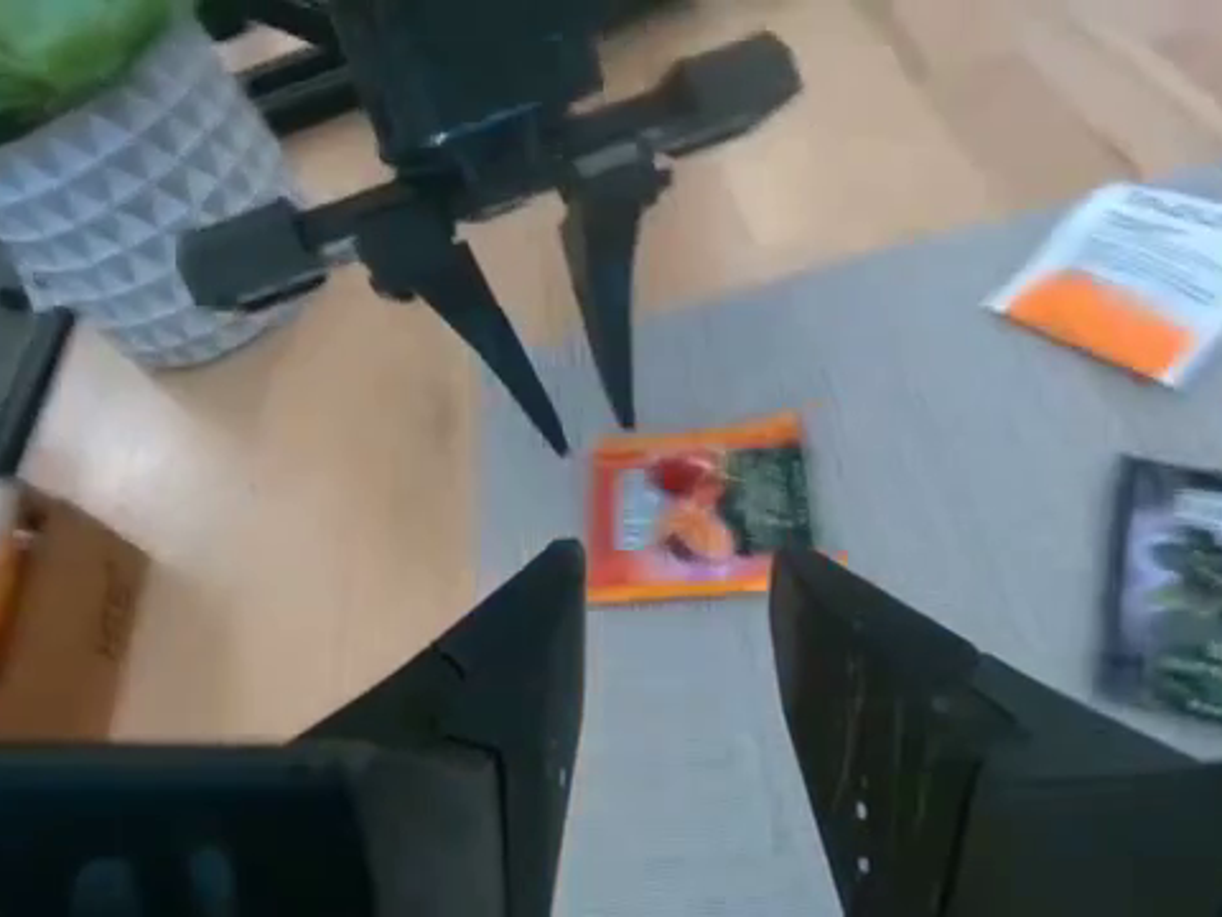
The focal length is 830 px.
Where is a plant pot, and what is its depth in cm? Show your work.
Position in the image: (159, 161)
Endpoints: (24, 280), (280, 149)
Span in pixels = sqrt((280 - 24)^2 + (280 - 149)^2) = 288 px
Real span ≈ 13.0 cm
Depth = focal length * real span / span in pixels = 830 * 13.0 / 288 = 37.5 cm
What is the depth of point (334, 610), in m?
0.302
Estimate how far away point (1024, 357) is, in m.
0.281
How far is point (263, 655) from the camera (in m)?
0.299
